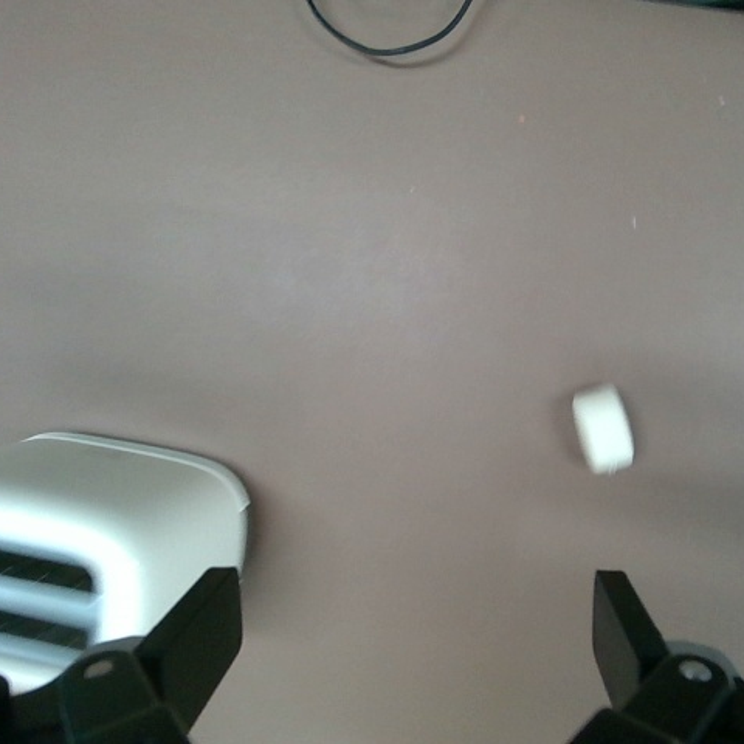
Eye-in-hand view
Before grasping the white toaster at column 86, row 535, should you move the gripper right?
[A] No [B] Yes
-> [A] No
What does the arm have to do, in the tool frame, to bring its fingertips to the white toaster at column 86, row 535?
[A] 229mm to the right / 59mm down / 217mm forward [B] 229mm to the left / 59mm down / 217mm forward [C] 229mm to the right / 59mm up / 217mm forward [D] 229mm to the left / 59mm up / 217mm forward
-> [B] 229mm to the left / 59mm down / 217mm forward
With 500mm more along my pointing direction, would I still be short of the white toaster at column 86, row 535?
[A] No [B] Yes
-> [A] No
